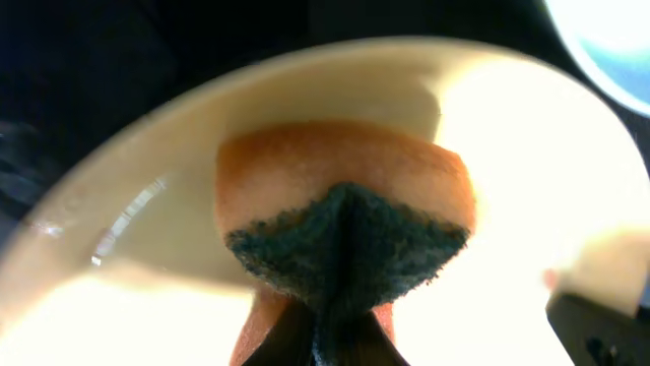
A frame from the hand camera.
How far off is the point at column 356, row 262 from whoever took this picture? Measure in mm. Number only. 75
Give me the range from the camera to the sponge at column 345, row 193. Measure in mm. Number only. 76
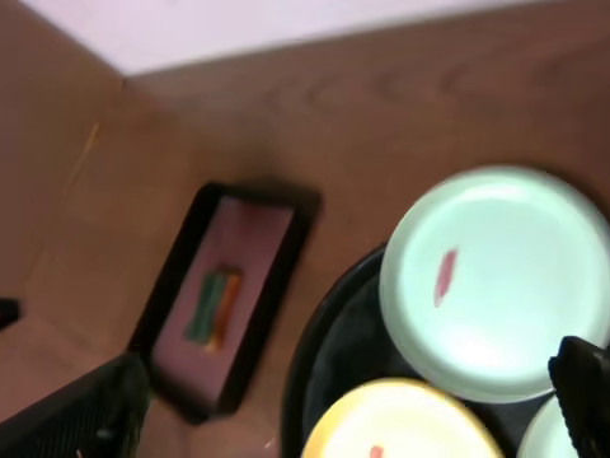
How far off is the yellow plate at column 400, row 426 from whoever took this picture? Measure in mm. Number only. 348
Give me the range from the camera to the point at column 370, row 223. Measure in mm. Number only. 446
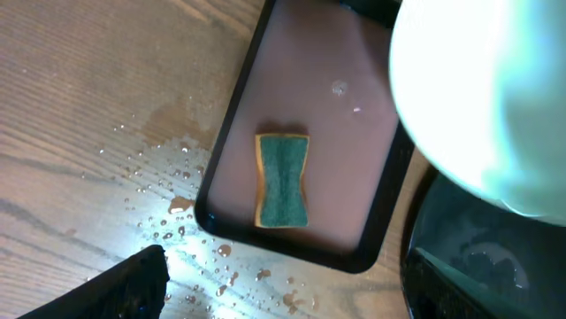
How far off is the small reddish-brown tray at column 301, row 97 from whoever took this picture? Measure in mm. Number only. 304
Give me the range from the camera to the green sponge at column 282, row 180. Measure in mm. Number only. 280
